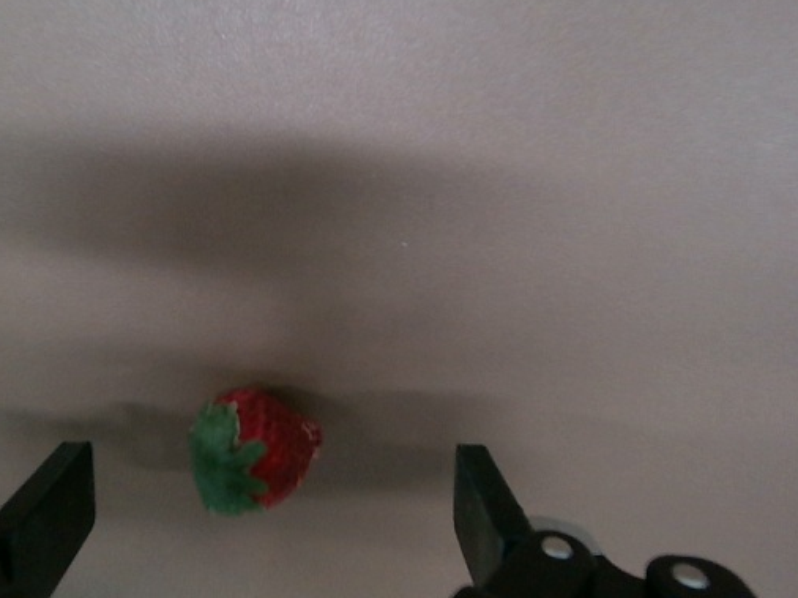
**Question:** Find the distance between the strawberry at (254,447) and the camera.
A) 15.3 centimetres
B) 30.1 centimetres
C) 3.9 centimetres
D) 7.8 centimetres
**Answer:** A

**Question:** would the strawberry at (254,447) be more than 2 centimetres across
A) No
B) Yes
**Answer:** B

